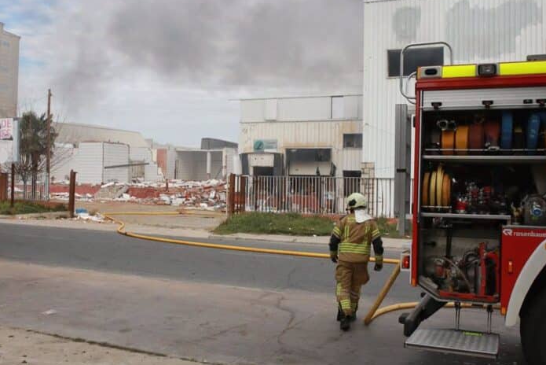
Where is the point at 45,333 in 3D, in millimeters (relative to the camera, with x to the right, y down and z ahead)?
(-2389, 1582, 6316)

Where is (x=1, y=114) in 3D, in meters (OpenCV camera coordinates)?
(-29.92, -7.50, 65.74)

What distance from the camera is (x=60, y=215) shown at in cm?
2425

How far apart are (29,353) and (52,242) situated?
9703mm

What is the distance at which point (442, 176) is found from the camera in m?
5.03

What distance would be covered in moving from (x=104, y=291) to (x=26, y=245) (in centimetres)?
639

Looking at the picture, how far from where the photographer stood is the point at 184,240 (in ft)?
51.7

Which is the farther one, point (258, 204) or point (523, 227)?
point (258, 204)

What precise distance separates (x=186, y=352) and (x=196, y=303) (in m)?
2.25

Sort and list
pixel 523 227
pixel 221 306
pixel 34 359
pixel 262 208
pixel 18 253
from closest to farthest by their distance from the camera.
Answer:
pixel 523 227 → pixel 34 359 → pixel 221 306 → pixel 18 253 → pixel 262 208

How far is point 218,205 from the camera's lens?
99.0ft

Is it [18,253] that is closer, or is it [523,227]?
[523,227]

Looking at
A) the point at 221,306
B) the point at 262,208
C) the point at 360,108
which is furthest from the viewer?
the point at 360,108

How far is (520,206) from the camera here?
4.90 metres

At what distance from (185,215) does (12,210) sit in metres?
7.16

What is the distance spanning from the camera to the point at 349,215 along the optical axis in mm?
6933

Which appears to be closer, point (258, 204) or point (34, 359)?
point (34, 359)

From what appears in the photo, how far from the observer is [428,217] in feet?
16.6

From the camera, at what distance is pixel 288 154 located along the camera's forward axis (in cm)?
3110

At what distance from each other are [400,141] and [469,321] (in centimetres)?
298

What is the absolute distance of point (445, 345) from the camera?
480 centimetres

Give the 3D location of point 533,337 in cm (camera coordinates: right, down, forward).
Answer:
(196, 117, 458)

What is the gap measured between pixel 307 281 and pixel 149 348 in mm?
4414
